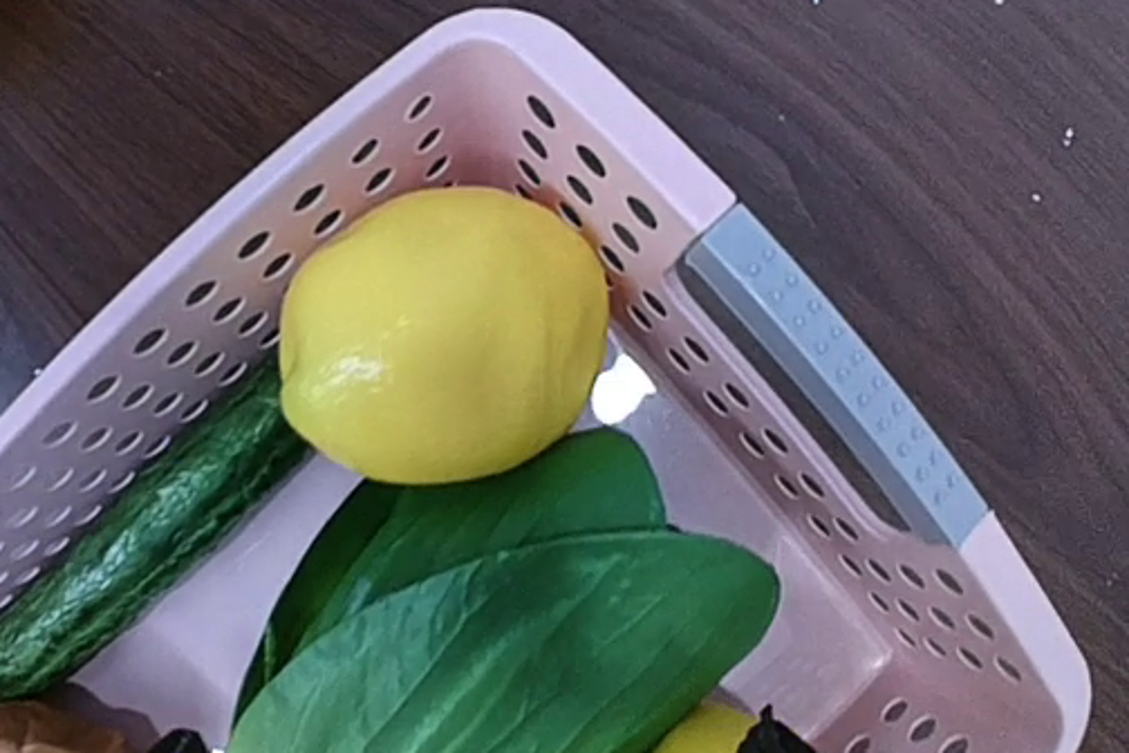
(1) Would the basket seen at (921, 659) appear on the left or right if this photo were shown unmirrored?
Solution: right
(2) A scanner reads this picture one horizontal line at a time, beginning with the top line. Which of the green vegetable seen at (478, 704) or the yellow lemon seen at (442, 330) does it reach first?
Solution: the yellow lemon
